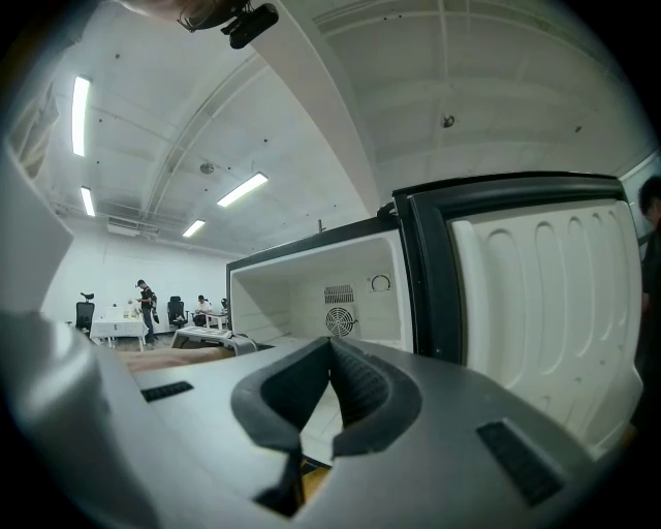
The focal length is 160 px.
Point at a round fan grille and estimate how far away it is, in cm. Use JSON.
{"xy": [338, 322], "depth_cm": 40.0}
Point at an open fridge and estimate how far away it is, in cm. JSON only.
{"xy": [309, 301], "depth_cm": 46.5}
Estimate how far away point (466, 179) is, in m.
0.10
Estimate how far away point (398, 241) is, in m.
0.17
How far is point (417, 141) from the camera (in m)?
2.21
